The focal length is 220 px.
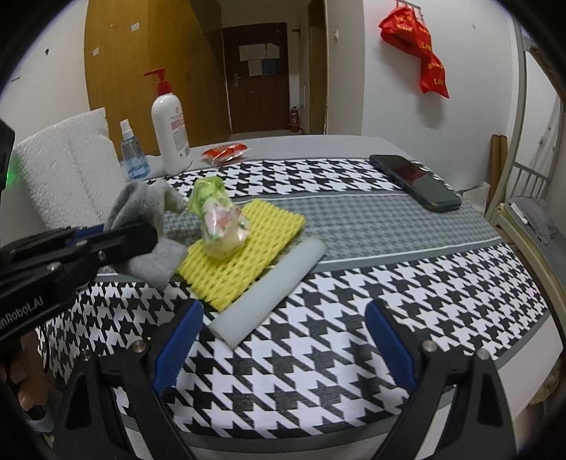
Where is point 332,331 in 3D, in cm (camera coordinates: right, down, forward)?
(3.2, 5.9, 13.0)

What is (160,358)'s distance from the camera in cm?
6.3

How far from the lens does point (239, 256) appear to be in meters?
0.169

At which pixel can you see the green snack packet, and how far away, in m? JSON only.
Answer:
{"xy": [219, 219], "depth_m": 0.159}

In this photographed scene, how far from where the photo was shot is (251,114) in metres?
3.298

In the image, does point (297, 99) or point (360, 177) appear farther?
point (297, 99)

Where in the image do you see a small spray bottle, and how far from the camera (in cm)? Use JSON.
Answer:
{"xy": [133, 156], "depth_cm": 33.3}

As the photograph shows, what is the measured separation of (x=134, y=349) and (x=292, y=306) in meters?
0.107

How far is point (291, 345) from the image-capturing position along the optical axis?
0.125 metres

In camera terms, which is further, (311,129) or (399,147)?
(311,129)

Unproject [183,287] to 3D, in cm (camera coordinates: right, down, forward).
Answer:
(-8.1, 3.8, 16.1)

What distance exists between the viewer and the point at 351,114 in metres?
1.225

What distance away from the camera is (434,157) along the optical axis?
4.053 ft

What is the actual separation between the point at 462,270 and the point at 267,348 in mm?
189

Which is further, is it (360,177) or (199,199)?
(360,177)

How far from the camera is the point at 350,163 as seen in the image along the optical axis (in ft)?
1.106

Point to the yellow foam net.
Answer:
(244,255)

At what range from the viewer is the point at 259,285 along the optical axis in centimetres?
14.9

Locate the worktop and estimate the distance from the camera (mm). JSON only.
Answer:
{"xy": [354, 290], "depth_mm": 154}

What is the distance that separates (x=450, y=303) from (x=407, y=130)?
1423mm

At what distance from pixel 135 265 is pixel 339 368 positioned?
0.433ft

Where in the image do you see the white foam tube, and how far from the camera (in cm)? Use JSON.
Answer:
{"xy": [272, 287], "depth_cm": 14.7}
